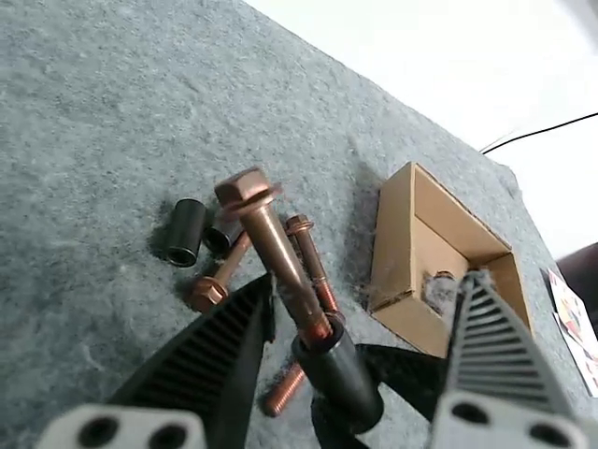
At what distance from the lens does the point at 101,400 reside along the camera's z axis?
0.535ft

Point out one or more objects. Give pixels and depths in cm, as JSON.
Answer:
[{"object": "bolt", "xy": [273, 245], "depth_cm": 10.6}]

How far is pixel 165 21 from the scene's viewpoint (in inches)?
12.52

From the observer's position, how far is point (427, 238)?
401 mm

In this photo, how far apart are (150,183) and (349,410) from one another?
0.161 m

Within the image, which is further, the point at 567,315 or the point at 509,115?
the point at 509,115

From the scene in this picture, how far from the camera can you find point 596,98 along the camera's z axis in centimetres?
61.7

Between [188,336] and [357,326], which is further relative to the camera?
[357,326]

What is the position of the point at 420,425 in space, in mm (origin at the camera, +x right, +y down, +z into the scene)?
(77, 127, 270)

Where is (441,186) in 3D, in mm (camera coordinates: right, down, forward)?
(130, -35, 387)

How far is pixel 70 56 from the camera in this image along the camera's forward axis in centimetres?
24.2

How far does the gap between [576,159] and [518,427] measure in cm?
80.4

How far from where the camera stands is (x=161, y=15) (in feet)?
1.044

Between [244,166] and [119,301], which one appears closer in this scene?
[119,301]

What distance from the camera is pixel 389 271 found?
297 millimetres

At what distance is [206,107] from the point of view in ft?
0.973

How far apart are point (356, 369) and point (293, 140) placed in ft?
0.803

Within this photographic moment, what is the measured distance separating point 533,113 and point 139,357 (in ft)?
2.121
